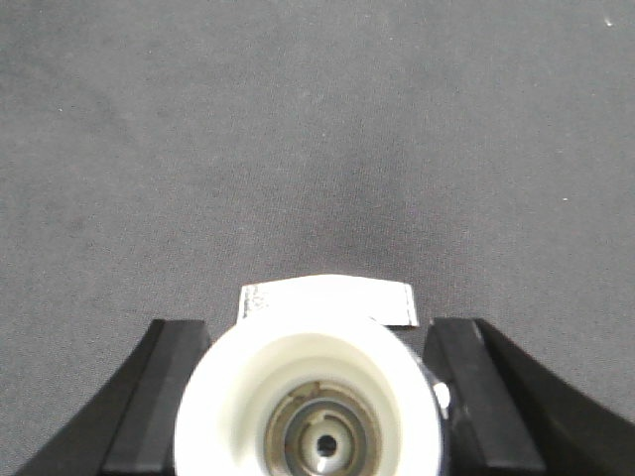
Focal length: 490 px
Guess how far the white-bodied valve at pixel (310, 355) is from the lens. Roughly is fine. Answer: 107 millimetres
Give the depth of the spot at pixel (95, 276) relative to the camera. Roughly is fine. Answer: 417 millimetres
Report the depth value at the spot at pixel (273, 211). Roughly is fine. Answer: 449 millimetres
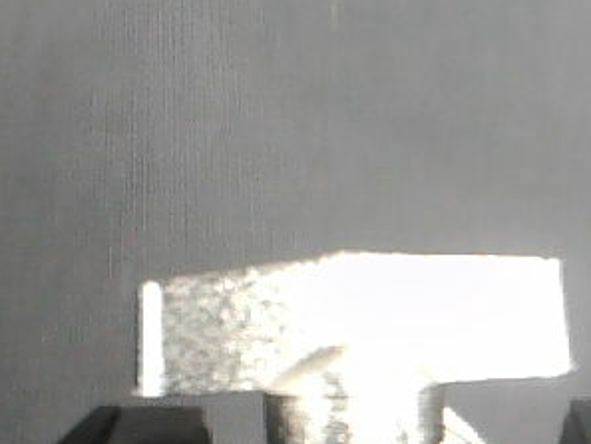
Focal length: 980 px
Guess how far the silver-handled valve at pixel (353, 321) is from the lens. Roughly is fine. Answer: 104 millimetres
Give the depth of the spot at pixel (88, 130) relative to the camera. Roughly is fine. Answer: 480 millimetres
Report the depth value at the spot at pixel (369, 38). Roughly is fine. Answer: 513 millimetres
